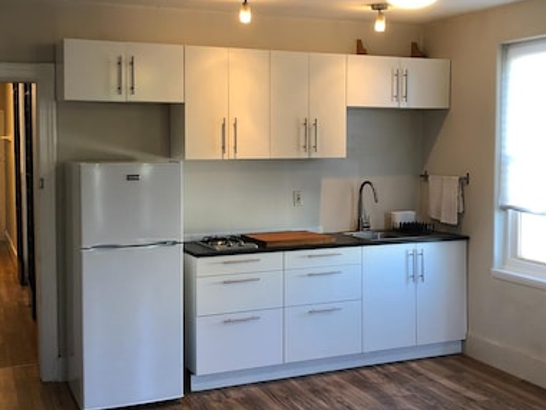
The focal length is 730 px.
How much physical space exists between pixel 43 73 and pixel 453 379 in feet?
11.0

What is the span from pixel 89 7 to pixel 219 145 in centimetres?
123

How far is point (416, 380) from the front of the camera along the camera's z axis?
15.9 ft

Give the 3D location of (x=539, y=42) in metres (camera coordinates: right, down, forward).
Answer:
(1.73, -1.06, 4.59)

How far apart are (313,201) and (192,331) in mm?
1401

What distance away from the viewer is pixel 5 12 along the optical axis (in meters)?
4.61

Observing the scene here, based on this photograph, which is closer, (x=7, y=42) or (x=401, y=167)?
(x=7, y=42)

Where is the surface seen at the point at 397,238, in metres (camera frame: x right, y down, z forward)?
(0.89, 0.24, 5.15)

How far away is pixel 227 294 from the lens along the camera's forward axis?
4654 mm

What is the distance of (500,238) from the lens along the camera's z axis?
501 centimetres

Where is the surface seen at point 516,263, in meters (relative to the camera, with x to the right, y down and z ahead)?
(1.69, 0.40, 4.95)

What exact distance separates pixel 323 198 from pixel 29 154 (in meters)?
2.73

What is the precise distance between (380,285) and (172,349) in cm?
150

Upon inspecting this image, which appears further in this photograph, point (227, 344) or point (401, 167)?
point (401, 167)

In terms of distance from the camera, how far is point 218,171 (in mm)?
5166

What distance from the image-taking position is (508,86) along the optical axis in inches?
192

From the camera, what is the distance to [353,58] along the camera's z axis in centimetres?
513

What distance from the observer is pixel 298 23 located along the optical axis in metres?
5.29

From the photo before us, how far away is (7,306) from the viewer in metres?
7.13

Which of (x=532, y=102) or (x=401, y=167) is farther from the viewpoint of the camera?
(x=401, y=167)

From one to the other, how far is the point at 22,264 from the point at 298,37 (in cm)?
450
